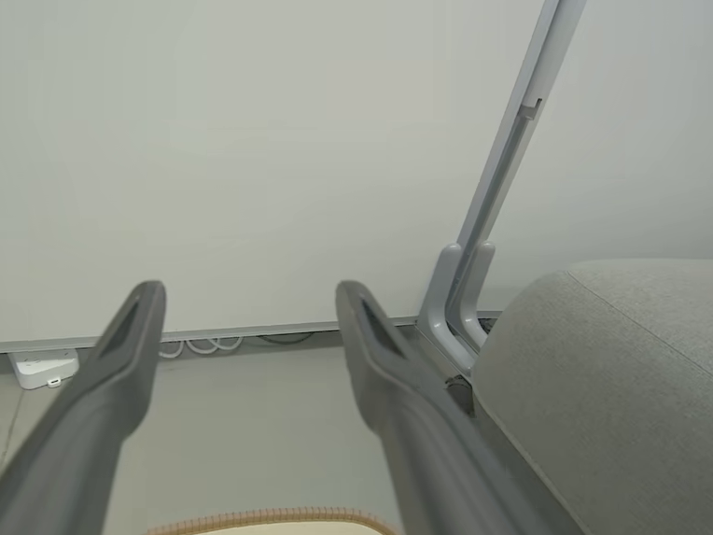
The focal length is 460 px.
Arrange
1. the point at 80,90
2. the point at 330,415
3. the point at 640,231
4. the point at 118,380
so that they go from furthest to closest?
the point at 640,231 > the point at 330,415 > the point at 80,90 > the point at 118,380

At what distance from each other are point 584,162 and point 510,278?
0.251 meters

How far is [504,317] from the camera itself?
68.7 cm

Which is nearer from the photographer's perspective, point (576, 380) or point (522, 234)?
point (576, 380)

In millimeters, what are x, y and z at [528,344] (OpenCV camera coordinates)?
(213, 98, 629)

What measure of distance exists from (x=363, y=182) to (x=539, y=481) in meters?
0.458

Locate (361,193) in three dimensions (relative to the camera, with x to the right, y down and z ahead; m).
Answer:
(0.006, -0.115, 0.728)

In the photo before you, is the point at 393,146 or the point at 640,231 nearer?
the point at 393,146

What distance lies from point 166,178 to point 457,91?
1.451 feet

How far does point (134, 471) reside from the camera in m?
0.564

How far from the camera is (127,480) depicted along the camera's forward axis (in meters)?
0.548

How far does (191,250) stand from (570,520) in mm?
578

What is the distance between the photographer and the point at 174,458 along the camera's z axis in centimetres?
59.8

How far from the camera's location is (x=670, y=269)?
644 mm

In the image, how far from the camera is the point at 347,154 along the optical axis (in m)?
0.680

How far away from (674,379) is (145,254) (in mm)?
627

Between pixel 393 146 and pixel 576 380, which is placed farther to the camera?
pixel 393 146

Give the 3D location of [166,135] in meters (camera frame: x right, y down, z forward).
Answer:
(-0.241, -0.170, 0.549)

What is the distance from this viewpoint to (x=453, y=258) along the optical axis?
88.0 cm

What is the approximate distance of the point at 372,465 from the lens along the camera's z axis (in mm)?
687

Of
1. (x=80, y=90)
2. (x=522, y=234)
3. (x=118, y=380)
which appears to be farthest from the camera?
(x=522, y=234)

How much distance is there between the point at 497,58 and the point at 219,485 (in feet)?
2.362

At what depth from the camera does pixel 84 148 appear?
51.0 cm
